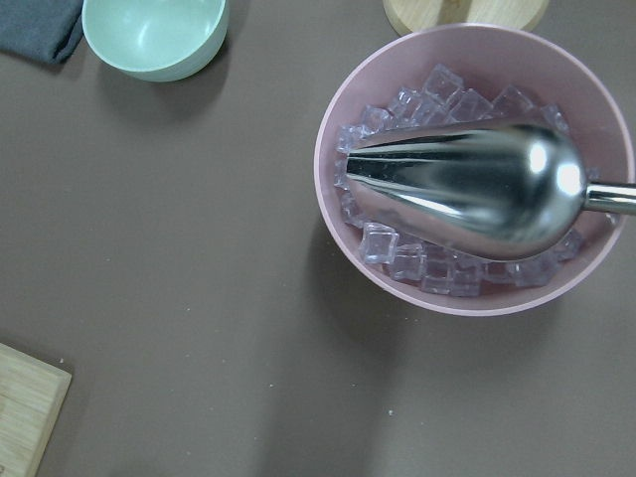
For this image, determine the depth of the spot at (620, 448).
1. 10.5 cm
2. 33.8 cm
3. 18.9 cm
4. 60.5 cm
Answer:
2. 33.8 cm
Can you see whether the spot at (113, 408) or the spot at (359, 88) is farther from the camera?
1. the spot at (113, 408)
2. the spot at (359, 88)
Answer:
1. the spot at (113, 408)
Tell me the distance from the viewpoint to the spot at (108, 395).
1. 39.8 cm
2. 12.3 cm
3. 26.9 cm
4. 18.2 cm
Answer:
1. 39.8 cm
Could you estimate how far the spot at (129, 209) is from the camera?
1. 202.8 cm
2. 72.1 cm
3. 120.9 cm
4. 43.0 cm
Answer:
4. 43.0 cm
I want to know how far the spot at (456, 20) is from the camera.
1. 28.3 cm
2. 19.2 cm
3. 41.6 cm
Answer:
3. 41.6 cm
